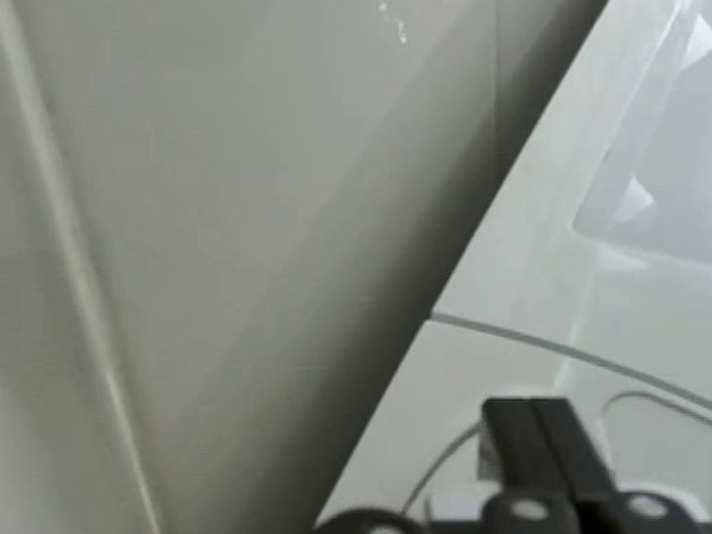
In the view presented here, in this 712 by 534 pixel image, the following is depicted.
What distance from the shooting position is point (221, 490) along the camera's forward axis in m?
0.185

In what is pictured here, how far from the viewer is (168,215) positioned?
154 mm

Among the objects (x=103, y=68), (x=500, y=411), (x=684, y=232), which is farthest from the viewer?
(x=684, y=232)

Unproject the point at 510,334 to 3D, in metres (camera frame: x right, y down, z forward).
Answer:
(0.030, 0.013, 0.199)

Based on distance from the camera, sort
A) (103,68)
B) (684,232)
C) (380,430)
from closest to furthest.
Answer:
1. (103,68)
2. (380,430)
3. (684,232)

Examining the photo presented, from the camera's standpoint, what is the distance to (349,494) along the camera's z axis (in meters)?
0.181

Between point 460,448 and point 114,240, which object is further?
point 460,448

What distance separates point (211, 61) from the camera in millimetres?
157

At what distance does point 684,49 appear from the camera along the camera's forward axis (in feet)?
0.914

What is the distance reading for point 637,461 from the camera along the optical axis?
0.177 metres

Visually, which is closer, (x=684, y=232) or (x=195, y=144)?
(x=195, y=144)

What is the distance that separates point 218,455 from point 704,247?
4.45 inches

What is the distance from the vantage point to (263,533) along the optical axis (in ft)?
0.667

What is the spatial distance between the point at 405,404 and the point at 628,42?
0.442 feet

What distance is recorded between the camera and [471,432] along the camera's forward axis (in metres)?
0.185

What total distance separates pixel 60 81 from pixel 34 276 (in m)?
0.024

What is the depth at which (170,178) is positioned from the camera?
153 millimetres

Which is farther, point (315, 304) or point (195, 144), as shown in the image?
point (315, 304)

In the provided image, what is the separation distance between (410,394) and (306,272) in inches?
1.22

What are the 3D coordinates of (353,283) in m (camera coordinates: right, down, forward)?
(-0.001, 0.004, 0.218)

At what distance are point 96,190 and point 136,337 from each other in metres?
0.025

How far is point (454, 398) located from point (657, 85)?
11.7 centimetres

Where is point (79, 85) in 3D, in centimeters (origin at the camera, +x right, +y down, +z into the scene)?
(-3.5, -2.3, 13.2)
